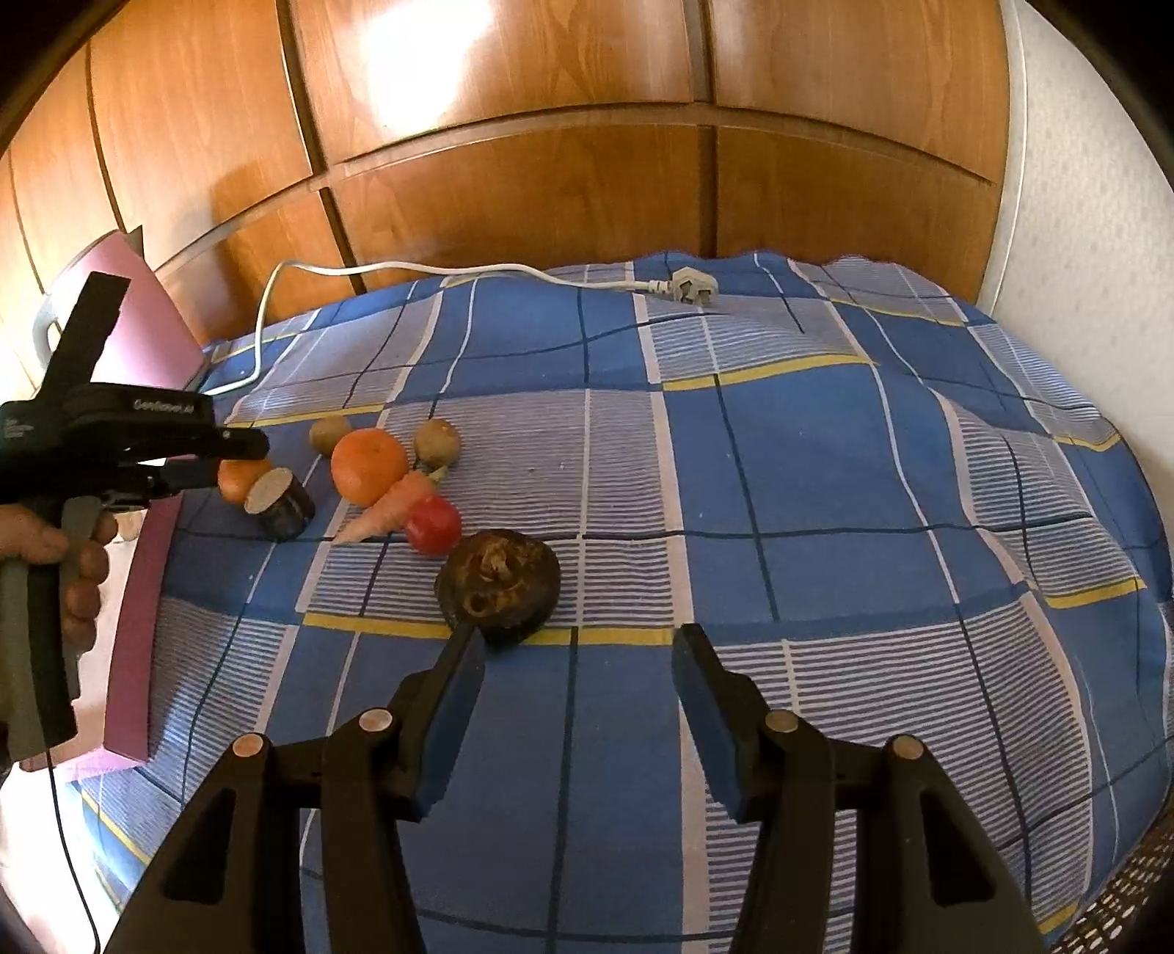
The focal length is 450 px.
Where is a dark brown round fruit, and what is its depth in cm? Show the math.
Pixel: (499, 581)
Endpoints: (447, 560), (552, 610)
Span in the image = √((552 − 447)² + (610 − 560)²) = 116 px
Actual span ≈ 4.3 cm
Depth = focal length × actual span / span in the image = 450 × 4.3 / 116 = 16.7 cm
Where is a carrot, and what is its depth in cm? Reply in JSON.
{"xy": [385, 514], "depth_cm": 19.7}
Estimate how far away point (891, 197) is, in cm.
29.6
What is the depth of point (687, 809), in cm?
11.6
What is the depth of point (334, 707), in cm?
14.7
